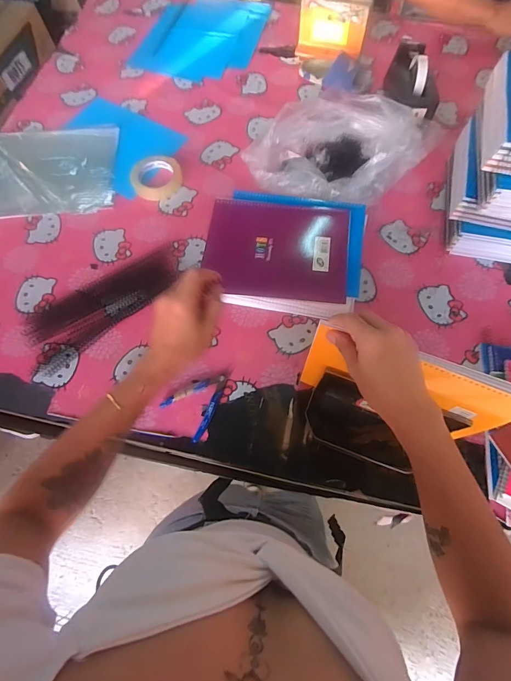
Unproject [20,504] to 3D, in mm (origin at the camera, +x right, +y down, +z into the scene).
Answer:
(-233, 162, 362)

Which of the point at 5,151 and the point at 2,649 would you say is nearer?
the point at 2,649

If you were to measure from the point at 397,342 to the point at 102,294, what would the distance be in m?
0.545

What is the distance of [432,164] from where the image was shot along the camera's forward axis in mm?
790

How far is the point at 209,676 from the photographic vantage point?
0.215 m

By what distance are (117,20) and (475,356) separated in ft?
4.214

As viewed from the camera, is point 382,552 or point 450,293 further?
point 382,552

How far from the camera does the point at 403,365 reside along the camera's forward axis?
0.357 meters

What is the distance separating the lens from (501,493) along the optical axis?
51.4 cm

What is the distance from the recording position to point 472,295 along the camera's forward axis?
67.4 centimetres

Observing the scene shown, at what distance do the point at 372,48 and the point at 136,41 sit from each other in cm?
64.3

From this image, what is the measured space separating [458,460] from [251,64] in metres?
1.041

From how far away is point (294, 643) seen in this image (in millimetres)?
258

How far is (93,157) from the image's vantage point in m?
0.830

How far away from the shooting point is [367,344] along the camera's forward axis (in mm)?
370

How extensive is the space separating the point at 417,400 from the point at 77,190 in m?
0.804

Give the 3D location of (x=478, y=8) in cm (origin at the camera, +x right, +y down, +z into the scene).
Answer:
(56.6, -84.4, 92.8)

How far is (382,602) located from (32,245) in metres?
1.560

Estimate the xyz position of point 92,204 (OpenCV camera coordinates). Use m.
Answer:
(-0.345, -0.288, 0.775)

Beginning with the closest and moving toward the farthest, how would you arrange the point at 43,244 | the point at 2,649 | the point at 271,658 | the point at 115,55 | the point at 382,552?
1. the point at 2,649
2. the point at 271,658
3. the point at 43,244
4. the point at 115,55
5. the point at 382,552

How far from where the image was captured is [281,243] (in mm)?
648

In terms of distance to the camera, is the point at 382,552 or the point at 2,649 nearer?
the point at 2,649

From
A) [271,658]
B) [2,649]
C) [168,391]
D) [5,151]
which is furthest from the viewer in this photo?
[5,151]
